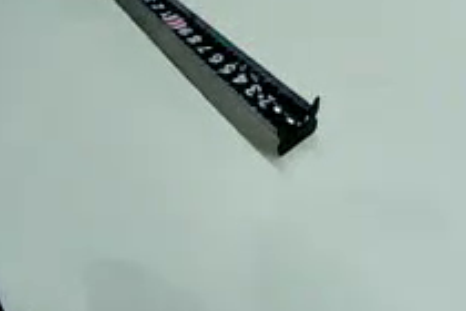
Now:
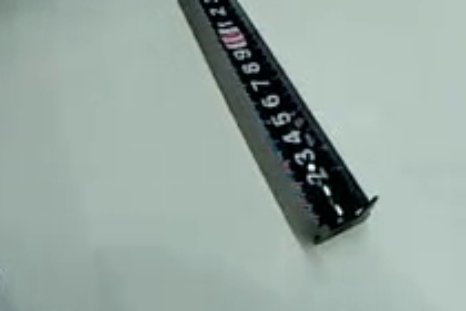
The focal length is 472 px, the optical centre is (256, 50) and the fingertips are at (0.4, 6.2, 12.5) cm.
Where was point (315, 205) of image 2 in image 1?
[273, 121]
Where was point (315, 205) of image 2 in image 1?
[273, 121]
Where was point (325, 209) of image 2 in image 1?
[281, 124]
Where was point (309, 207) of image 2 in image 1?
[268, 124]
